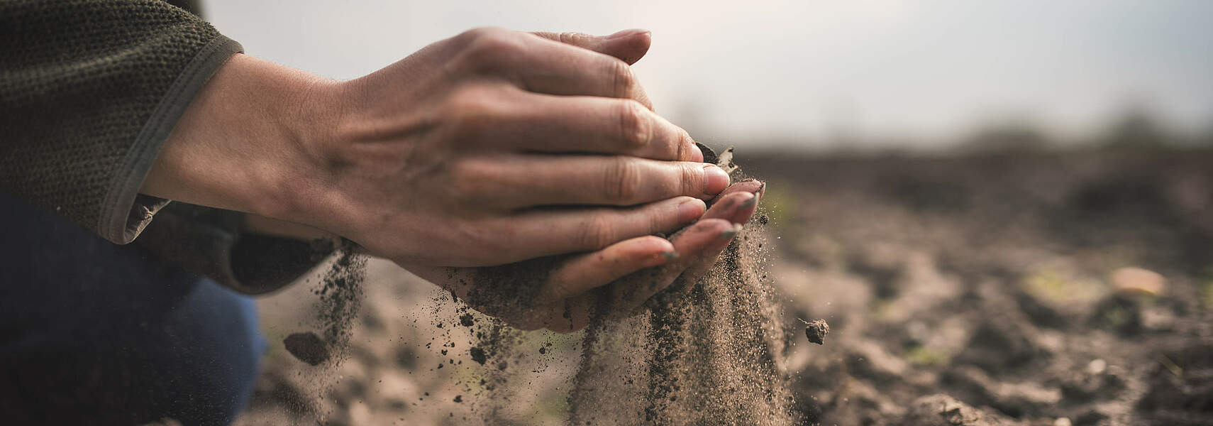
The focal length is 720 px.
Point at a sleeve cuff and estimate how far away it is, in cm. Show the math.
Pixel: (148, 145)
Edge pixels: (107, 237), (221, 35)
Span in pixels = sqrt((221 - 107)**2 + (237 - 35)**2) = 232 px
Physical span ~ 9.0 cm
Depth = focal length * physical span / span in pixels = 720 * 9.0 / 232 = 27.9 cm
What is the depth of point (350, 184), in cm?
29.2
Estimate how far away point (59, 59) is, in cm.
28.0
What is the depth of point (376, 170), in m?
0.283
